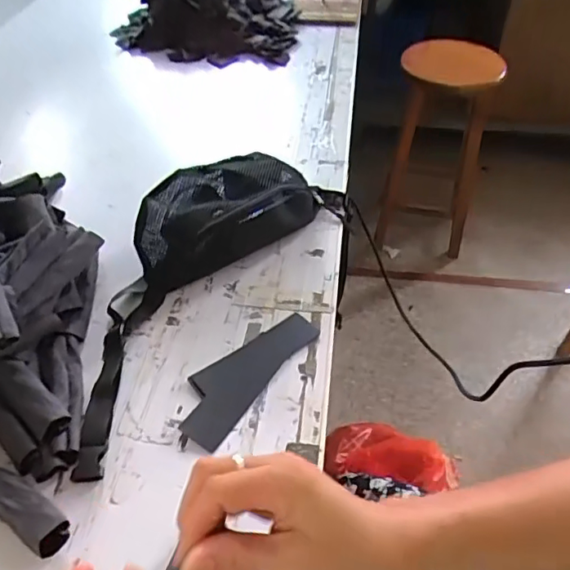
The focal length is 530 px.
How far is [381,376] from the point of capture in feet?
5.082

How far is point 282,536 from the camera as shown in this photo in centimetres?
28.6

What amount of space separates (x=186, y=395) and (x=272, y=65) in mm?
789

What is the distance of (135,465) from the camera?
513 millimetres

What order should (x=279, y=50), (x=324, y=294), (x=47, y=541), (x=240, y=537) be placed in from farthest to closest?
(x=279, y=50) > (x=324, y=294) > (x=47, y=541) > (x=240, y=537)

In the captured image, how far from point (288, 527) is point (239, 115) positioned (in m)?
1.057

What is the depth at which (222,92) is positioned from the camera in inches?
45.90

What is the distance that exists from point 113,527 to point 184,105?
0.977 metres

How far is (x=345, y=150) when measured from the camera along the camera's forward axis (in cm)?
85.9

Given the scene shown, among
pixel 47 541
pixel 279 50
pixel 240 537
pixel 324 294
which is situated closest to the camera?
pixel 240 537

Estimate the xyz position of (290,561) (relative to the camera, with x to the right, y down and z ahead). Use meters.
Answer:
(0.003, 0.148, 0.283)

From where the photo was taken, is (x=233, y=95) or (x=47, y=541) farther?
(x=233, y=95)

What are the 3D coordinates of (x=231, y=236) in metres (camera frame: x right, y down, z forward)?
(-0.070, -0.064, 0.696)

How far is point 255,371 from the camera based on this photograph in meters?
0.588

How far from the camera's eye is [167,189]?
0.692 m

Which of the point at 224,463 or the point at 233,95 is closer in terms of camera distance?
the point at 224,463

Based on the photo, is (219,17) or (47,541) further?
(219,17)

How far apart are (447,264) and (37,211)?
1475 millimetres

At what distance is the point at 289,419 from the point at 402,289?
1.218m

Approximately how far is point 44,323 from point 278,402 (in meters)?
0.262

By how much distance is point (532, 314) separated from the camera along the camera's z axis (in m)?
1.564

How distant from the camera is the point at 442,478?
101.6 cm

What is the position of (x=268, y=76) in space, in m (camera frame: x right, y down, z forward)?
(-0.035, -0.435, 1.104)
